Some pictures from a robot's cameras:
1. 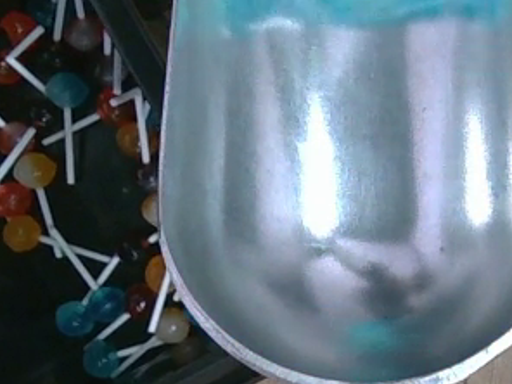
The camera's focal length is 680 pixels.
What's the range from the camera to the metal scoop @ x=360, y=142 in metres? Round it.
0.11

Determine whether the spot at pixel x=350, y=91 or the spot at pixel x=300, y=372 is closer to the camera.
spot at pixel x=300, y=372

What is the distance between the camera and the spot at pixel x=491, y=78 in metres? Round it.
0.10

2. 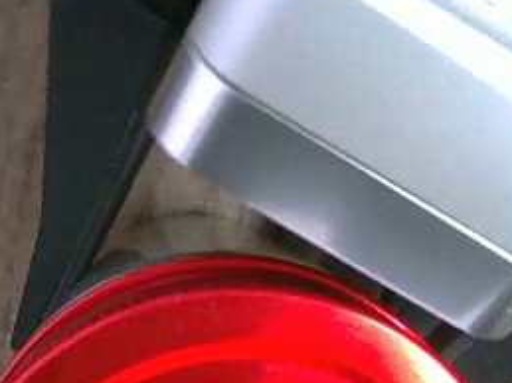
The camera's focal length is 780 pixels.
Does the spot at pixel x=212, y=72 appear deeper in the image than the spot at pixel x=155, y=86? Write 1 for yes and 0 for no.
0

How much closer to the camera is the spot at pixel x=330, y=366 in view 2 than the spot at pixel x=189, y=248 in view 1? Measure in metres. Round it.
0.02

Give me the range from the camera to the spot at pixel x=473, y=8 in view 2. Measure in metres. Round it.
0.07

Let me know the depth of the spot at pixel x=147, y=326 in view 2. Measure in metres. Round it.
0.07

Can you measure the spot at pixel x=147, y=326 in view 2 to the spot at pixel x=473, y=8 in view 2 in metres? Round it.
0.04

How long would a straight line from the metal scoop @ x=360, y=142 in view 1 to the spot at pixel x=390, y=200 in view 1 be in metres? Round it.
0.01

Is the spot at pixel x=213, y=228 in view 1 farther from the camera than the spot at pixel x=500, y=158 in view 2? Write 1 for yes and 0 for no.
1

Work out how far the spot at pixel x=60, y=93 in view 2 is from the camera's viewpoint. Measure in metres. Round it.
0.13

